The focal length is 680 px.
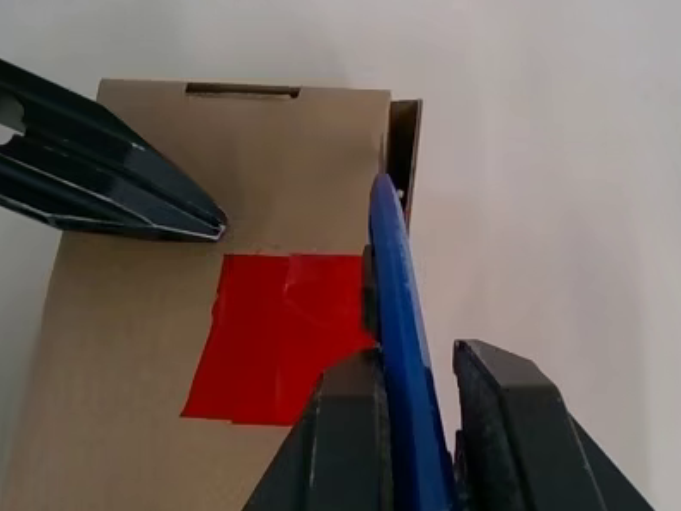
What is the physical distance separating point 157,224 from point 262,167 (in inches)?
1.27

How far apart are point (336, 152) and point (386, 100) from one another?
0.021 metres

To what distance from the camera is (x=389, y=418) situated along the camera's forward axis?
0.246 feet

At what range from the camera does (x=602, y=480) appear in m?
0.063

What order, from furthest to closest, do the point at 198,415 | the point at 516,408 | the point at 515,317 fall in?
1. the point at 515,317
2. the point at 198,415
3. the point at 516,408

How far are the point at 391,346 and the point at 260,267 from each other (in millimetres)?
88

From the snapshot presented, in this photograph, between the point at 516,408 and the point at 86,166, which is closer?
the point at 516,408

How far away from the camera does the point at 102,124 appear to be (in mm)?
172

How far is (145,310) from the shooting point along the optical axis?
16.9 centimetres

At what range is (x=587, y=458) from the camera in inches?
2.57

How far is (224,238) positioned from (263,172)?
0.070 feet

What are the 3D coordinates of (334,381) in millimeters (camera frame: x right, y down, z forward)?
(-1, 15, 79)

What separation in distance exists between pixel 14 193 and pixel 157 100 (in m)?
0.049

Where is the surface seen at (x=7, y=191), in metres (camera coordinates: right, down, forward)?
(-0.080, -0.015, 0.169)

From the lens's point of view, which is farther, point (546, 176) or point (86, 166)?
point (546, 176)

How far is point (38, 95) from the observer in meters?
0.171

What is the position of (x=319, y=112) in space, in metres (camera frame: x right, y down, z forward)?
(-0.006, -0.039, 0.190)

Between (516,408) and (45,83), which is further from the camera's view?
(45,83)

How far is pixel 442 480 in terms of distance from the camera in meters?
0.069

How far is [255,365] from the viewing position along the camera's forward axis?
0.159m

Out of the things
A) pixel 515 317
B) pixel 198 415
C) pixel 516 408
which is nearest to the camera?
pixel 516 408

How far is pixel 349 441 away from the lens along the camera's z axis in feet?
0.222

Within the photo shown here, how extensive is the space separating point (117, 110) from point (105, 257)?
0.047m
